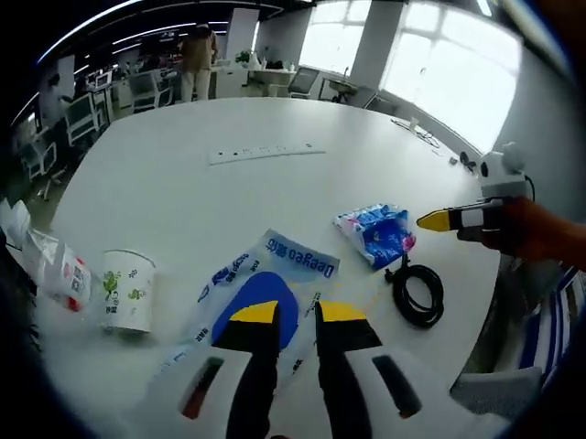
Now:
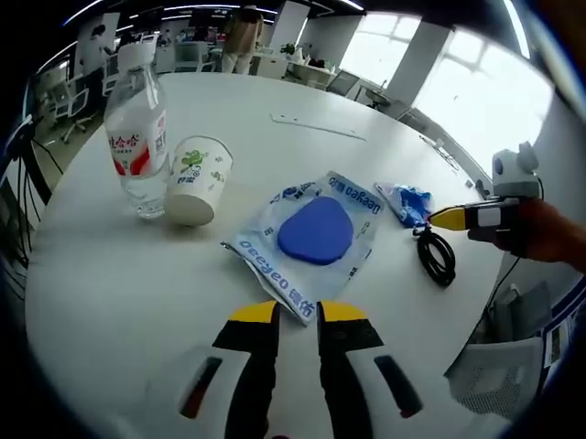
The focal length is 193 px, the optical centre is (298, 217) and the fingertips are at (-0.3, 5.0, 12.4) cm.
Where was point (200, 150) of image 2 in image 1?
[114, 270]
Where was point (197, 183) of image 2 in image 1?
[119, 312]
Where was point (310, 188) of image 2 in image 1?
[244, 264]
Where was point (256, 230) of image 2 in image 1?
[188, 338]
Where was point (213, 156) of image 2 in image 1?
[126, 273]
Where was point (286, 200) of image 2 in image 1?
[218, 287]
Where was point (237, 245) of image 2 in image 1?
[172, 361]
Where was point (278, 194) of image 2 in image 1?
[206, 286]
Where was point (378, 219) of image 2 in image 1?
[334, 280]
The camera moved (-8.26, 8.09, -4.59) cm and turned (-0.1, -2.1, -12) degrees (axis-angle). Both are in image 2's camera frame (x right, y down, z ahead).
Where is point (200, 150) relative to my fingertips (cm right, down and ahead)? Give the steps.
Match in image 1: (114, 270)
Lens distortion: too large to triangulate
Depth by eye ~ 16.9 cm
Right of the camera ~ -9.9 cm
Down from the camera ~ -6.8 cm
Offset = (right, down, depth) - fingertips = (-9.9, -6.8, 16.9) - (-0.3, 5.0, 12.4) = (-9.6, -11.8, 4.5) cm
Between the fingers? no
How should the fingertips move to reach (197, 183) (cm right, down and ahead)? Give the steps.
Match in image 1: (119, 312)
Lens distortion: too large to triangulate
Depth by eye ~ 15.2 cm
Right of the camera ~ -9.0 cm
Down from the camera ~ -3.0 cm
Offset = (right, down, depth) - fingertips = (-9.0, -3.0, 15.2) - (-0.3, 5.0, 12.4) = (-8.7, -8.0, 2.8) cm
Between the fingers? no
